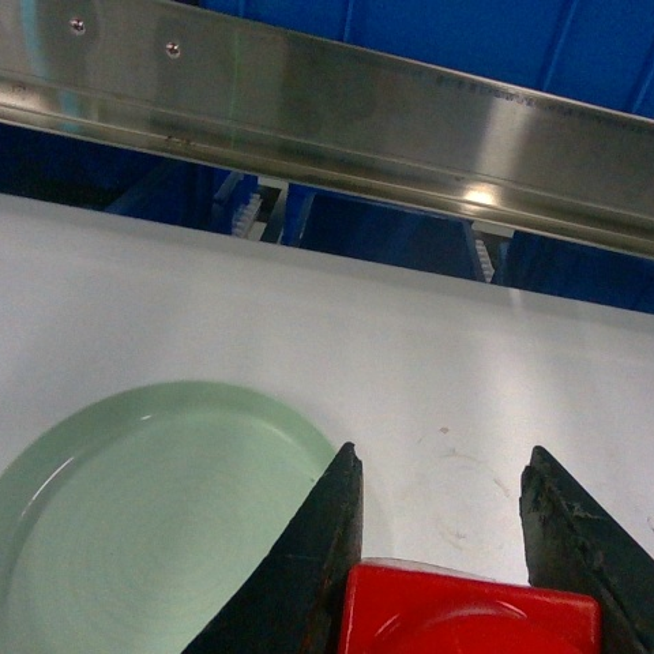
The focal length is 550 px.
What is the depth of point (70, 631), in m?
0.24
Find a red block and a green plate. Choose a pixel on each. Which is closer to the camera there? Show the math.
Red block: pixel (472, 620), depth ≈ 6.6 cm
Green plate: pixel (126, 519), depth ≈ 27.8 cm
Depths: 6.6 < 27.8
Closer to the camera: red block
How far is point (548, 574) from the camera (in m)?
0.09
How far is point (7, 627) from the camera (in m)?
0.23
